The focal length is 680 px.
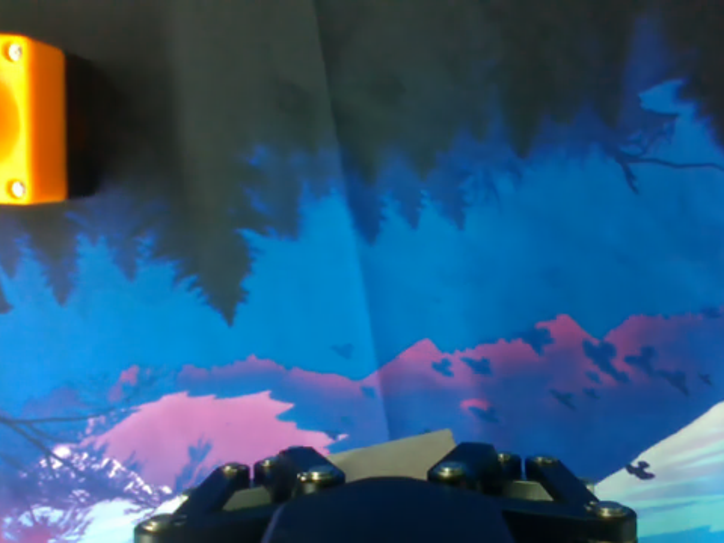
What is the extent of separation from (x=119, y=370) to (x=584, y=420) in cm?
25.8

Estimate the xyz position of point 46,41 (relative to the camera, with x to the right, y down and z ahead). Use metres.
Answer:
(-0.161, -0.118, 0.359)

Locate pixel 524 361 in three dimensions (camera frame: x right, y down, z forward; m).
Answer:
(0.089, 0.049, 0.370)

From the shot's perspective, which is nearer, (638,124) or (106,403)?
(638,124)

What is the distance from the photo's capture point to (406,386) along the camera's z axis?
0.38m

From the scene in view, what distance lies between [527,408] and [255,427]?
15.1 centimetres

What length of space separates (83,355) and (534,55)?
28.9cm

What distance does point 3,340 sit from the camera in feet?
1.26

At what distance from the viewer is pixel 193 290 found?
1.230 feet

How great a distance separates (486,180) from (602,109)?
2.73 inches

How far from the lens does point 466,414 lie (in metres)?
0.38

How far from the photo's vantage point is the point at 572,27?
341 mm

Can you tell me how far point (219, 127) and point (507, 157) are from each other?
0.15m

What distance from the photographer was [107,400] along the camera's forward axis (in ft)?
1.27

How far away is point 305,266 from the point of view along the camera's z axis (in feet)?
1.21

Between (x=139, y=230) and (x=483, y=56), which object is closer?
(x=483, y=56)

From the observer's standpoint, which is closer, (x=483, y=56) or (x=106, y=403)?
(x=483, y=56)

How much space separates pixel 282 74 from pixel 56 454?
24.4cm

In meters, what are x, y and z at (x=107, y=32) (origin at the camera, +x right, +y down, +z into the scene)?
(-0.130, -0.122, 0.356)

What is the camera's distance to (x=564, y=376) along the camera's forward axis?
0.37 metres

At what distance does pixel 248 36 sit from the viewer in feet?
1.16
